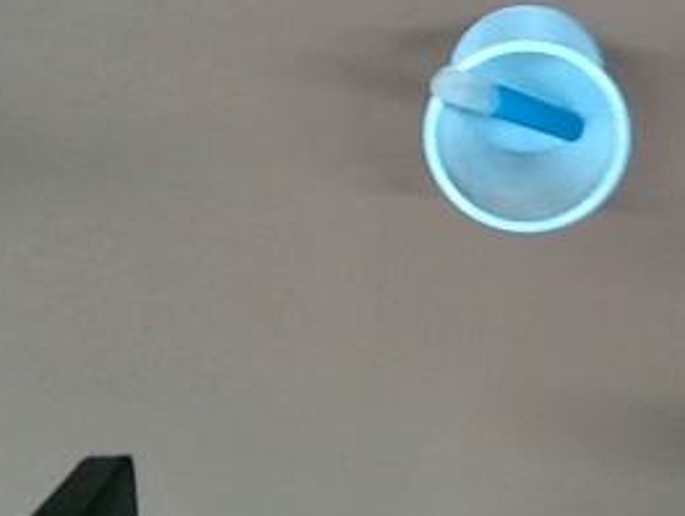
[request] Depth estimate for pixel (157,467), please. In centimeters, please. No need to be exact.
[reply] Close to 67 cm.
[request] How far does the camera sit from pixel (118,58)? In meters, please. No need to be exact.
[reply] Close to 0.56 m.
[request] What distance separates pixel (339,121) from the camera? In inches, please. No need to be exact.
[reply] 22 in or so.
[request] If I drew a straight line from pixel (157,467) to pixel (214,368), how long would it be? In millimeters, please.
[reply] My estimate is 83 mm.
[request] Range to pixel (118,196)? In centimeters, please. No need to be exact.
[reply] Around 60 cm.
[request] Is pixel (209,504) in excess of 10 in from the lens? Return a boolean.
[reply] True
